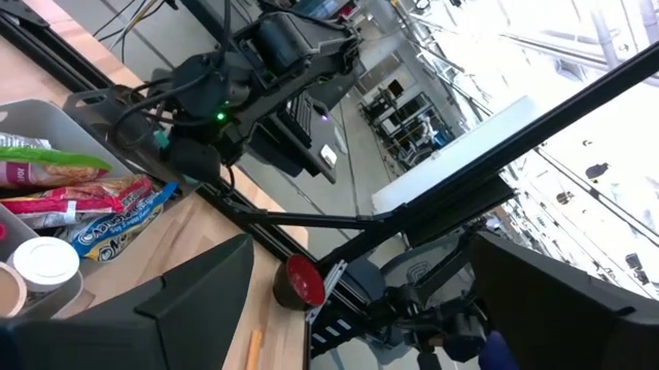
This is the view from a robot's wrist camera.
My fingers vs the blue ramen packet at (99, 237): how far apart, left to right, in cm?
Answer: left: 24.4 centimeters
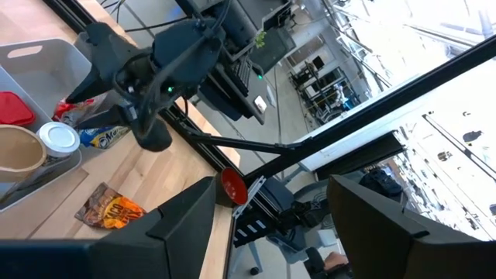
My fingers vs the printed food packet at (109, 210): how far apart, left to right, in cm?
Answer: left: 25.2 centimeters
